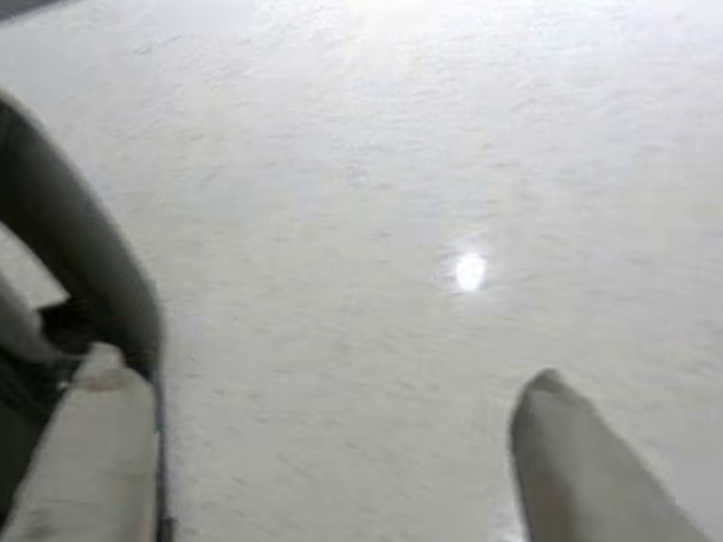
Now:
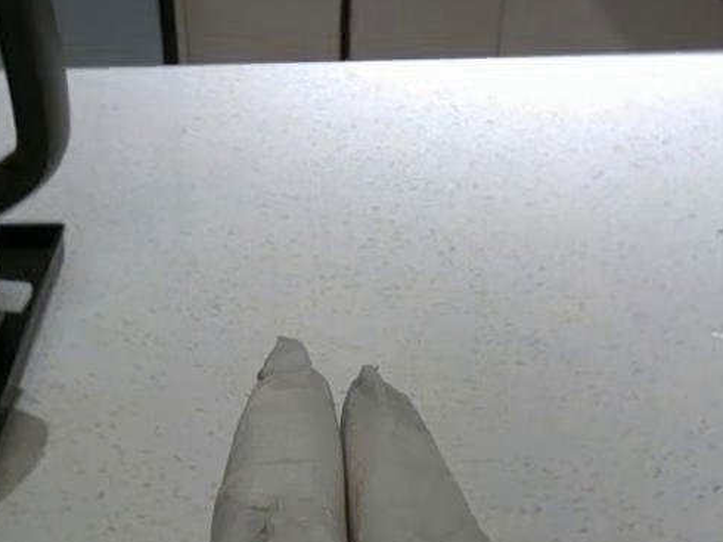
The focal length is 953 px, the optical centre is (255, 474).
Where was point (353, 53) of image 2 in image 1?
out of view
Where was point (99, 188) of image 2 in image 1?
[167, 191]
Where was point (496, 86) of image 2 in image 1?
out of view
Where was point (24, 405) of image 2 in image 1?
[181, 540]
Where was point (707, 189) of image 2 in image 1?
out of view
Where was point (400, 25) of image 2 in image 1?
out of view
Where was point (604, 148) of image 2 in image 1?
out of view
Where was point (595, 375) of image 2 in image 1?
out of view
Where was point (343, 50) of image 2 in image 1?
out of view
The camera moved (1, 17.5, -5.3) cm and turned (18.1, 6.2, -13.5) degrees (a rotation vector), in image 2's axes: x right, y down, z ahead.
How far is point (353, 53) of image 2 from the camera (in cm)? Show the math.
Match in image 1: out of view, so can't triangulate
Estimated depth ~ 180.9 cm
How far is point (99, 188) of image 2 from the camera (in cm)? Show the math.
Match in image 1: (167, 191)
Lens distortion: small
With the camera's turn undone = (167, 191) rotated by (-18.1, -6.2, 13.5) degrees = (100, 472)
Disparity in y = 472 - 188 = 284 px
Pixels from centre = 472 - 474 = -2 px
Depth = (focal length * move down - pixels from centre * move ahead) / disparity = (953 * 17.5 - (-2) * (-5.3)) / 284 = (16677.5 - 10.6) / 284 = 16666.9 / 284 = 58.7 cm
